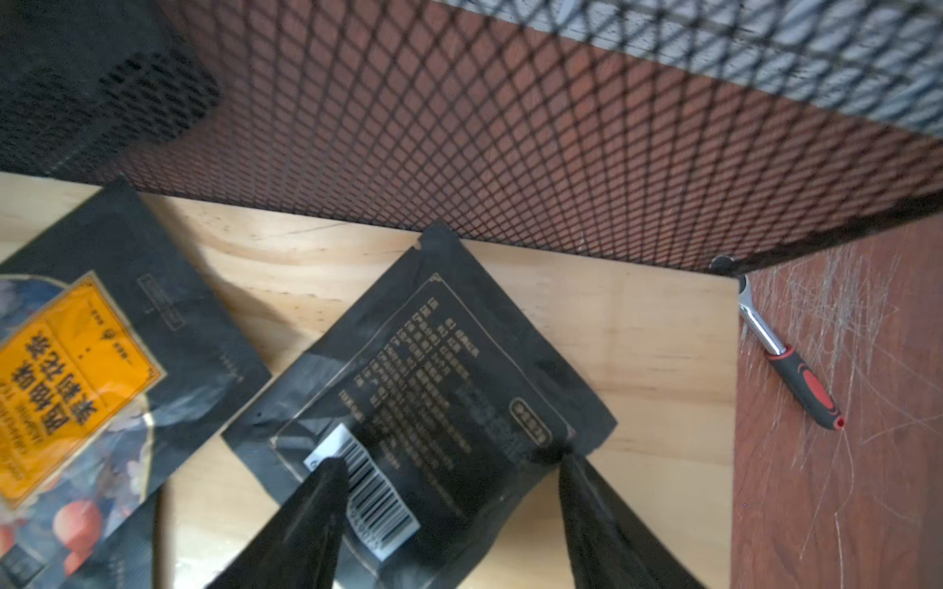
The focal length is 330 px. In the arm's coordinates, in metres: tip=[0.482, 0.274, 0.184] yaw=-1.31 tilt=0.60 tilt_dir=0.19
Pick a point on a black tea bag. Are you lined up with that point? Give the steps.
Black tea bag: pixel (433, 367)
Spot straight below the gripper: (459, 479)
Error right in the image: about -0.008 m
Error up in the image: about 0.030 m
Image right, in the arm's axes = (cos(yaw), sin(yaw)) = (cos(-1.31), sin(-1.31)) = (0.258, -0.966)
Image up, in the arm's axes = (-sin(yaw), cos(yaw)) = (0.966, 0.258)
Move = error right * image right + error up * image up = -0.008 * (0.258, -0.966) + 0.030 * (0.966, 0.258) = (0.027, 0.015) m
Target = tip + move = (0.482, 0.274) + (0.027, 0.015) = (0.509, 0.289) m
Distance to move = sqrt(0.027^2 + 0.015^2) = 0.031 m
Lined up (within 0.02 m)? 0.031 >= 0.02, so no
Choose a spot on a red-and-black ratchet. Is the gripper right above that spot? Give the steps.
Red-and-black ratchet: pixel (789, 357)
Spot straight below the gripper: (459, 479)
Error right in the image: about 0.266 m
Error up in the image: about 0.025 m
Image right, in the arm's axes = (cos(yaw), sin(yaw)) = (cos(-1.31), sin(-1.31)) = (0.258, -0.966)
Image up, in the arm's axes = (-sin(yaw), cos(yaw)) = (0.966, 0.258)
Move = error right * image right + error up * image up = 0.266 * (0.258, -0.966) + 0.025 * (0.966, 0.258) = (0.093, -0.251) m
Target = tip + move = (0.482, 0.274) + (0.093, -0.251) = (0.575, 0.023) m
Distance to move = sqrt(0.093^2 + (-0.251)^2) = 0.268 m
Lined up (within 0.02 m)? 0.268 >= 0.02, so no
